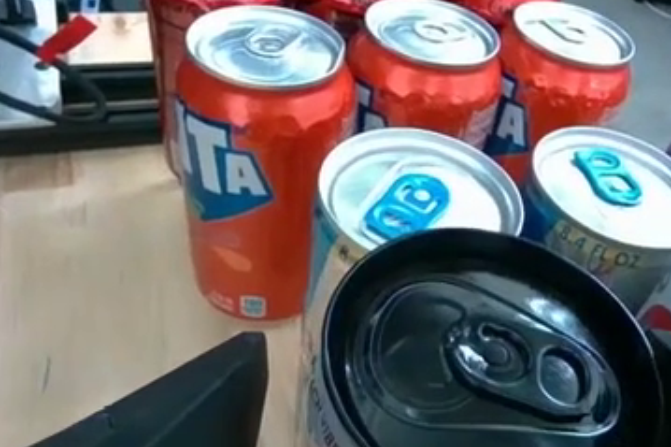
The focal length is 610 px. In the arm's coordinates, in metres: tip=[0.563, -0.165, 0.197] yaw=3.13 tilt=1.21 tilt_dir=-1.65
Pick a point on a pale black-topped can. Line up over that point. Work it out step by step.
Pale black-topped can: pixel (488, 367)
Going straight down, the gripper lands at: (464, 360)
Offset right in the picture ≈ 0.001 m
Offset up in the picture ≈ -0.010 m
Picture right, in the arm's axes = (cos(yaw), sin(yaw)) = (cos(3.13), sin(3.13)) = (-1.000, 0.012)
Picture up, in the arm's axes = (-sin(yaw), cos(yaw)) = (-0.012, -1.000)
Move = offset right × picture right + offset up × picture up = 0.001 × (-1.000, 0.012) + (-0.010) × (-0.012, -1.000) = (-0.001, 0.010) m
Target = tip + move = (0.563, -0.165) + (-0.001, 0.010) = (0.562, -0.155) m
Length of the move = √((-0.001)² + 0.010²) = 0.010 m
Lined up before moving (within 0.02 m)? 0.010 < 0.02, so yes
